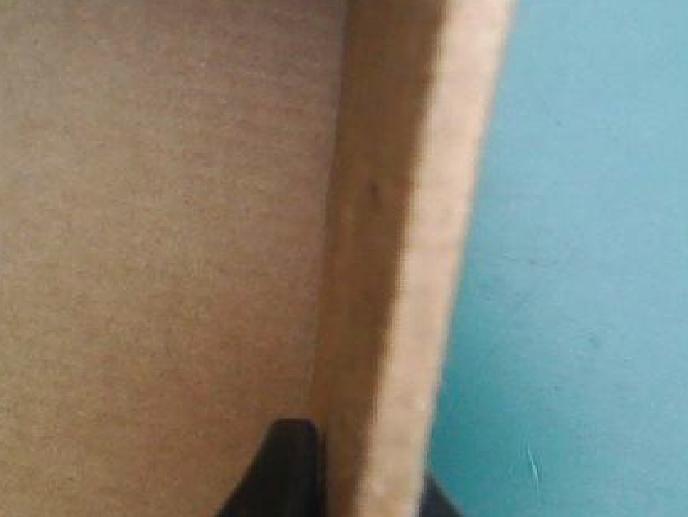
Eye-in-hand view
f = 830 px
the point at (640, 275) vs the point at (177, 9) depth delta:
0.053 m
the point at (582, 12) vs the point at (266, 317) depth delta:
0.066 m
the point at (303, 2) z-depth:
0.173 m
